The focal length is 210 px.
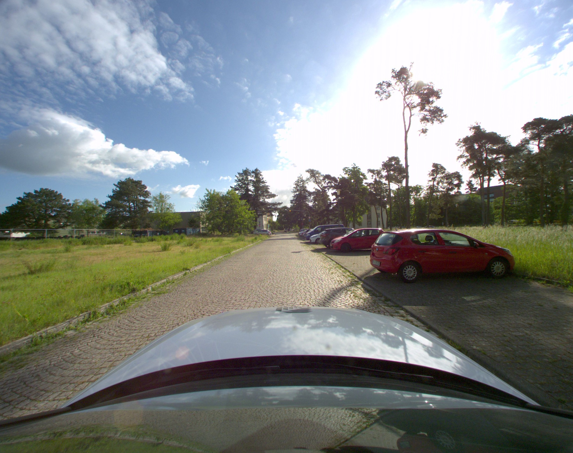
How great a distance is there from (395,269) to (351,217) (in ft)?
188

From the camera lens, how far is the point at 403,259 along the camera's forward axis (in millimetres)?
5965

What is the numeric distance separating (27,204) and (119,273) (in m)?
92.2

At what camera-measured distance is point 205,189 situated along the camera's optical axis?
156 feet

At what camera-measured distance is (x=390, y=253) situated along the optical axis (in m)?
6.13

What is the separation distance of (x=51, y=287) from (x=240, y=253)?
957 cm

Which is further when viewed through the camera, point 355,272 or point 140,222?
point 140,222

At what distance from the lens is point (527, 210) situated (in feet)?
255

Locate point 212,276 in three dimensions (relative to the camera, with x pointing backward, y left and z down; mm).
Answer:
(-7432, 2722, 1749)

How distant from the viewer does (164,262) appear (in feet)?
32.2

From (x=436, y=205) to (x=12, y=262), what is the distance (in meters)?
86.3

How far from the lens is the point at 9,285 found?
6.11m

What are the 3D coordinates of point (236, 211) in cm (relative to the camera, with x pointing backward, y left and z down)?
(-4533, 1147, -284)

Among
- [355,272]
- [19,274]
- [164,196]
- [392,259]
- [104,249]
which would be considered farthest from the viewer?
[164,196]

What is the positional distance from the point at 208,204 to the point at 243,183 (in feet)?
68.2

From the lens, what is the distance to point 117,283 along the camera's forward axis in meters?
5.63

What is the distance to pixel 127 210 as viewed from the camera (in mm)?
65390

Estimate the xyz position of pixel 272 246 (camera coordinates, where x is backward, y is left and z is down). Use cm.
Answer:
(-1971, 166, 190)

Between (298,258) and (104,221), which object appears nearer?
(298,258)

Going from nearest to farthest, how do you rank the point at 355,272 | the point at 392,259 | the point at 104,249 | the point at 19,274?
the point at 392,259 < the point at 355,272 < the point at 19,274 < the point at 104,249

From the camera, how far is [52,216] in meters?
69.4

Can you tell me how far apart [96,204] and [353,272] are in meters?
91.2

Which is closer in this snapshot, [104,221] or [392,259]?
[392,259]
